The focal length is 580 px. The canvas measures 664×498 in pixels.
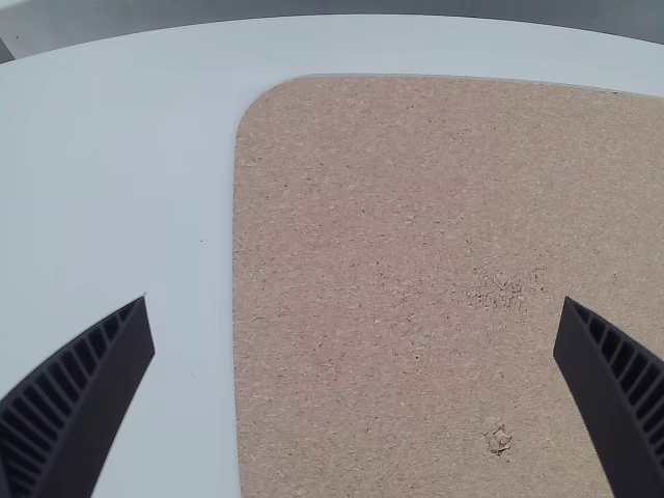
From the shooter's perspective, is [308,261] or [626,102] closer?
[308,261]

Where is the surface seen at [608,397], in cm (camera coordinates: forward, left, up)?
(10.0, -4.9, -2.7)

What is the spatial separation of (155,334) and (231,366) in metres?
0.040

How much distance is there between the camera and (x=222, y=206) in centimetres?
26.9

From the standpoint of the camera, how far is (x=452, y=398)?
0.252m

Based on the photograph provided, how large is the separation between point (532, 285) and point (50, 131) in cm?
27.3

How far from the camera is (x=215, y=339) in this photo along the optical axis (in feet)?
0.833

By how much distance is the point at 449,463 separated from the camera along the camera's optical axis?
245 mm

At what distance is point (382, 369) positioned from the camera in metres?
0.254

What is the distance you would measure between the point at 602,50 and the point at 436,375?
228 mm

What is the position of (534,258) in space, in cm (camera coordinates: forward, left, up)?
(27.1, -8.7, 0.0)

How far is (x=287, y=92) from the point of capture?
28.4 cm

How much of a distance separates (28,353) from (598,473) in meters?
0.297

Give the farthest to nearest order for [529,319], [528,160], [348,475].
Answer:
[528,160]
[529,319]
[348,475]

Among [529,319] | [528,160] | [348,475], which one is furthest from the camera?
[528,160]

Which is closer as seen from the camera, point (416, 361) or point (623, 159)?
point (416, 361)

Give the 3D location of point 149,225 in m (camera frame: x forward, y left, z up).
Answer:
(0.264, 0.102, 0.016)

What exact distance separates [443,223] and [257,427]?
0.129 metres

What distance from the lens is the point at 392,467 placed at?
0.797 feet

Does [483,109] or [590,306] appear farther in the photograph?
[483,109]

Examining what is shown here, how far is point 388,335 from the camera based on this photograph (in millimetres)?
258

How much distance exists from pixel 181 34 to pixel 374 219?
0.513ft

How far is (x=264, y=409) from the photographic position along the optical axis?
24.7cm
